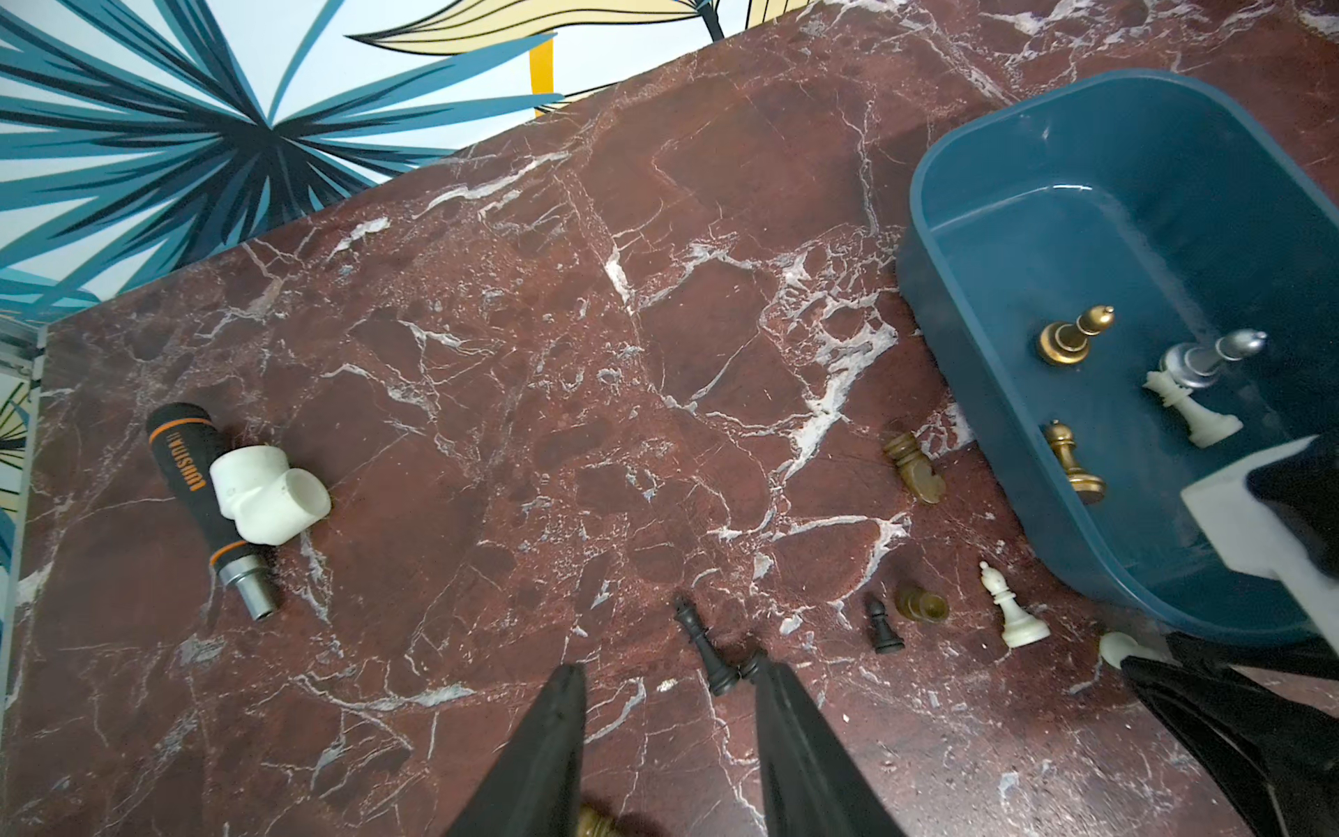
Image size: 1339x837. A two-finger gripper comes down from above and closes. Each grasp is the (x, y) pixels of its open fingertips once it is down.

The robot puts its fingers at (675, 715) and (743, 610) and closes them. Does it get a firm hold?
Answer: Yes

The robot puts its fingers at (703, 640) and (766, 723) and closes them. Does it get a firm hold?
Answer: No

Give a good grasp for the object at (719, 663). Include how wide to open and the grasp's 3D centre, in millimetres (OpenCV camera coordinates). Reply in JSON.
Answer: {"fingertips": [[681, 660], [732, 626]], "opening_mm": 32, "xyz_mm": [21, 115, 253]}

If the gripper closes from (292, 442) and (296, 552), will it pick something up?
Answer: Yes

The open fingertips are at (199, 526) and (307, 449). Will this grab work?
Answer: Yes

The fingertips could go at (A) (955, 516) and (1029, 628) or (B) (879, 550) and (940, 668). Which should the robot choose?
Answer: B

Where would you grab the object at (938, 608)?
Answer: [[854, 601], [978, 608]]

